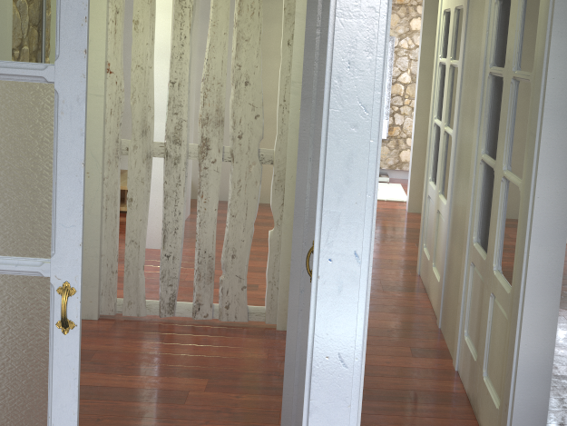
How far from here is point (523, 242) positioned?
3033mm

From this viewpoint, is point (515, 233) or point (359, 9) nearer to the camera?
point (359, 9)

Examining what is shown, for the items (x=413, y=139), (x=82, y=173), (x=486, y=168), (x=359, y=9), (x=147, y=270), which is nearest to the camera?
(x=359, y=9)

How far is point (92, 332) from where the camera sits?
15.3 ft

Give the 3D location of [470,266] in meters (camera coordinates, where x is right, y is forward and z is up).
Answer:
(0.96, 4.12, -0.28)

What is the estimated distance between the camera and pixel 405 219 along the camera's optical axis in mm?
7930

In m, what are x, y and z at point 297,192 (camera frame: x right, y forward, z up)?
(0.05, 2.98, 0.08)

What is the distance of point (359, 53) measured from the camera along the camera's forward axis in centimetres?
169

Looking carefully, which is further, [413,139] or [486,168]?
[413,139]

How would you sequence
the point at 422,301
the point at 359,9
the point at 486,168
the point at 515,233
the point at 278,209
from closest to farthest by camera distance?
1. the point at 359,9
2. the point at 486,168
3. the point at 278,209
4. the point at 422,301
5. the point at 515,233

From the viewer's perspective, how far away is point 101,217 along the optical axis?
4739 mm

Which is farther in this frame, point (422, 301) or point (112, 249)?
point (422, 301)

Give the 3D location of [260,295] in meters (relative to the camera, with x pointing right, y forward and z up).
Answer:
(-0.15, 5.42, -0.54)

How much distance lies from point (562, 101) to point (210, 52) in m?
2.27

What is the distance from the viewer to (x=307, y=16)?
2.85 metres

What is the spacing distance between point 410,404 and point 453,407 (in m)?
0.21

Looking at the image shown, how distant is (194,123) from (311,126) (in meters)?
5.38

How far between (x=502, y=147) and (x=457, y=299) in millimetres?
1183

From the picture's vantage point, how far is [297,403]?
3159 millimetres

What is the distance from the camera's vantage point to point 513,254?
678 centimetres

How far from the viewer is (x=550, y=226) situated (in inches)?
117

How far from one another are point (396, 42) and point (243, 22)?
5720 millimetres

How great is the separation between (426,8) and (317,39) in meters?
5.31
